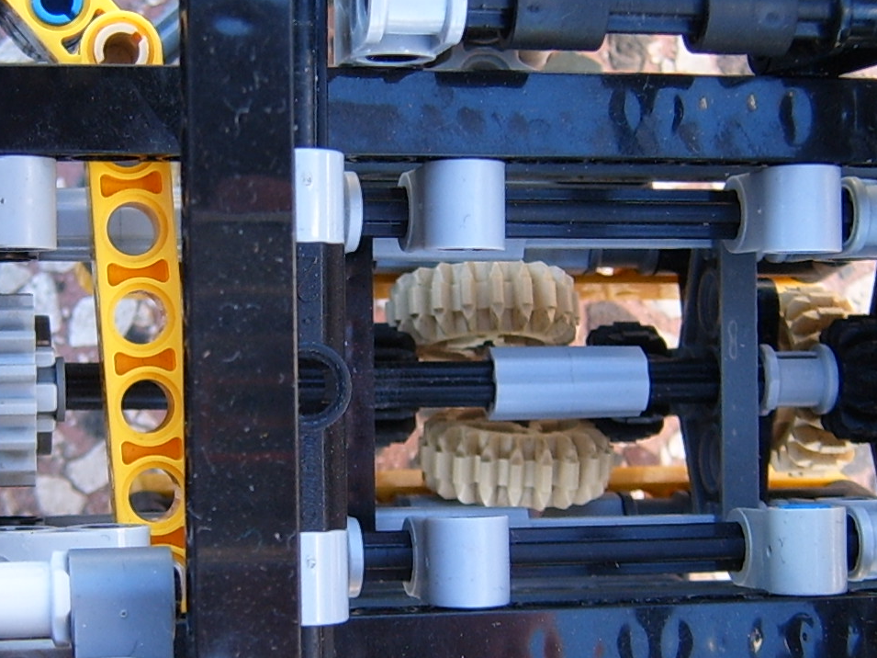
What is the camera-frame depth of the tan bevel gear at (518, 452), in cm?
23.2
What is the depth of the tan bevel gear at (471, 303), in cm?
23.2
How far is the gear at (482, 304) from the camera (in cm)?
23.2
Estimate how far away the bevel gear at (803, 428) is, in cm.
23.6
